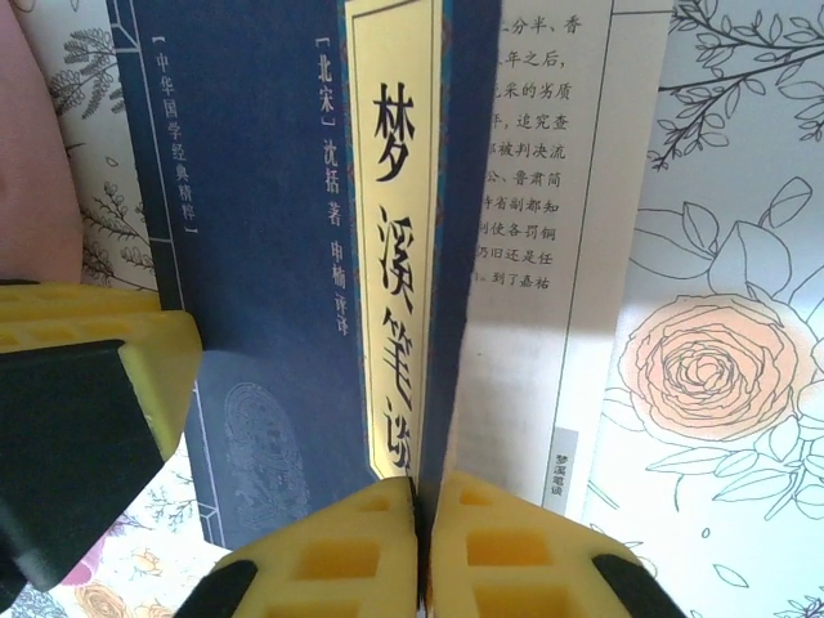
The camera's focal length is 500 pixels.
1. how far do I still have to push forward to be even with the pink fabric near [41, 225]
about 7.4 cm
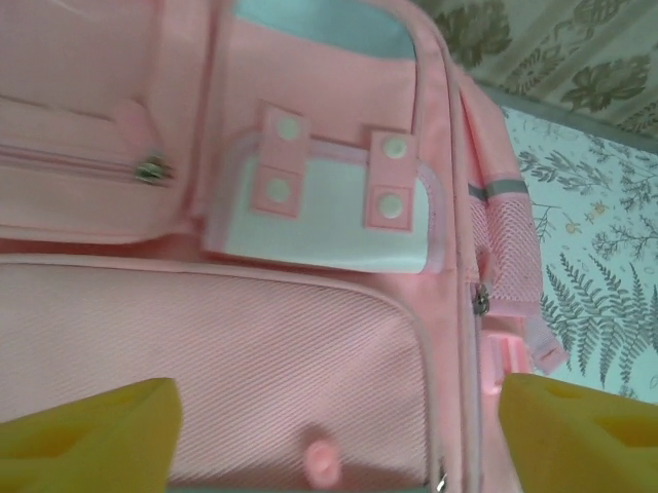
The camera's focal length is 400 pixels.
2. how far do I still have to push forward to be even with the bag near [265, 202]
about 11.5 cm
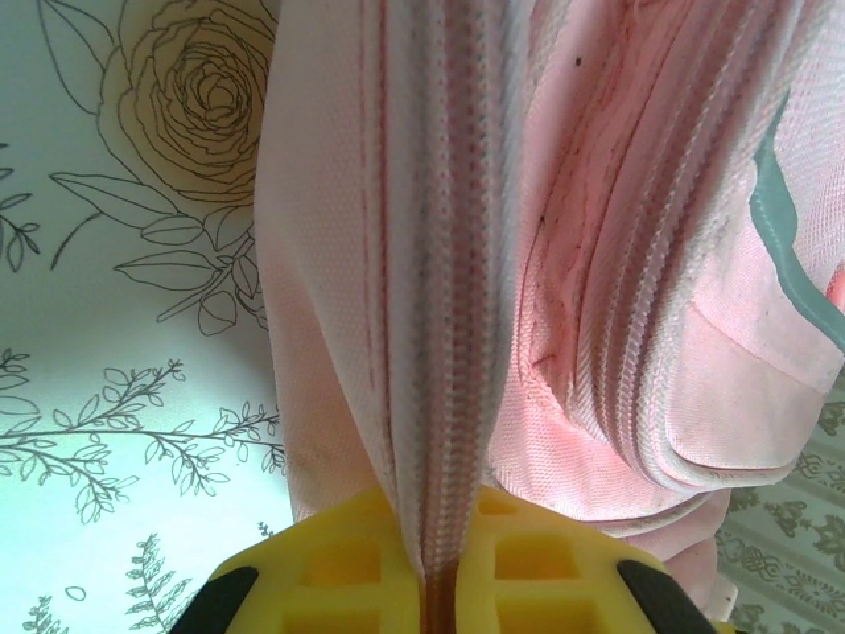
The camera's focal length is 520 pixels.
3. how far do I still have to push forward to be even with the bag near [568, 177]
about 2.5 cm
